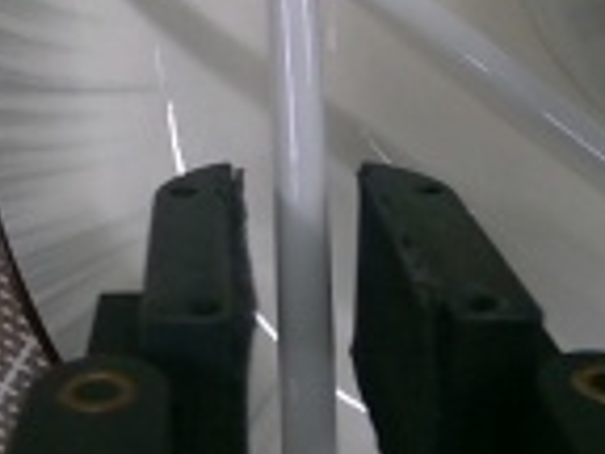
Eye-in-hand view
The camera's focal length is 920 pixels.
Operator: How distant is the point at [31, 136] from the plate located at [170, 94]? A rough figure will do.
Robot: Straight line: 25 millimetres.
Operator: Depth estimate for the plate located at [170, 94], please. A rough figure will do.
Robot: Estimated at 132 millimetres.
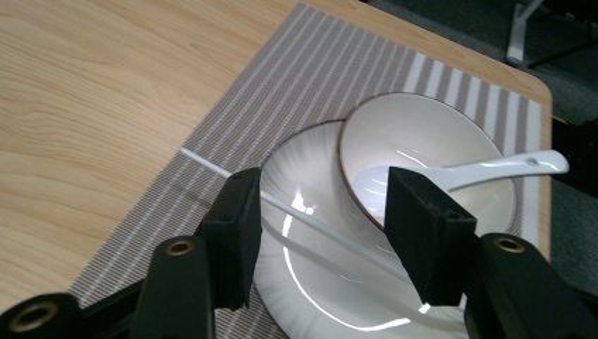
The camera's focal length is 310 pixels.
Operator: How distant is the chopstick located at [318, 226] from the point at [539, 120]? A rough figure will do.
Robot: Straight line: 285 millimetres.
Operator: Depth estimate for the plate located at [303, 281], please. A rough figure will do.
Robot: Estimated at 208 millimetres.
